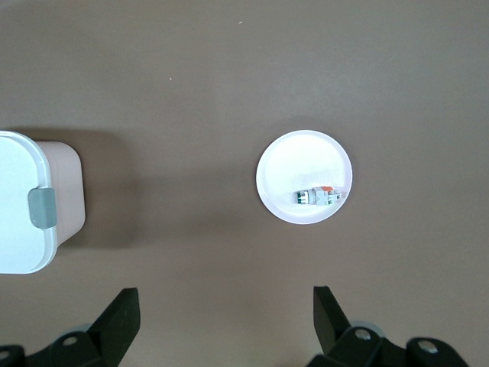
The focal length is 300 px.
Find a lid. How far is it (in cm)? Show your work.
Location: (27, 213)
Opposite edges: (28, 138), (28, 272)
Size in the image = 272 - 138 = 134 px
Physical size ≈ 22.3 cm
Distance from the camera = focal length · physical size / size in the image = 300 · 22.3 / 134 = 49.9 cm
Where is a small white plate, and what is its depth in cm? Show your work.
Location: (304, 160)
Opposite edges: (256, 177), (351, 177)
Size in the image = 351 - 256 = 95 px
Physical size ≈ 18.7 cm
Distance from the camera = focal length · physical size / size in the image = 300 · 18.7 / 95 = 59.1 cm
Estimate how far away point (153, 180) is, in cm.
60.9
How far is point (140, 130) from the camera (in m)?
0.59
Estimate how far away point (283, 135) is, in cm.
57.8
